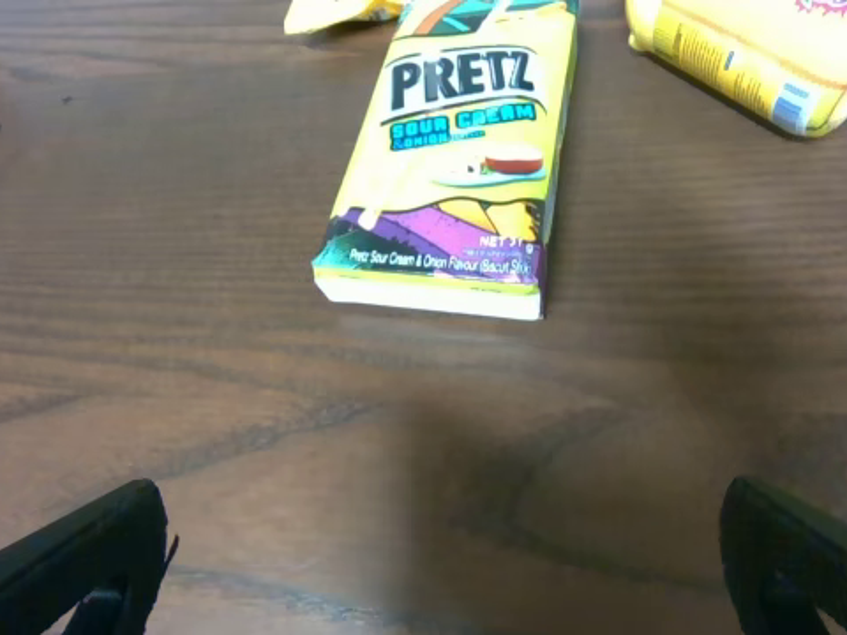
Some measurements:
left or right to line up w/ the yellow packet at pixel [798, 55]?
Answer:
right
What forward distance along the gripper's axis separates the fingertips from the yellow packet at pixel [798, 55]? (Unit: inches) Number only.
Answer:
5.6
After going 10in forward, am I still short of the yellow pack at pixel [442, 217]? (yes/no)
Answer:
no
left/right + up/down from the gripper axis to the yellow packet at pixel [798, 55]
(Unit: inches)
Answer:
4.9 to the right and 2.8 up
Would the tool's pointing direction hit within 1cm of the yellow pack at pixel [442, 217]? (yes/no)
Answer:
no
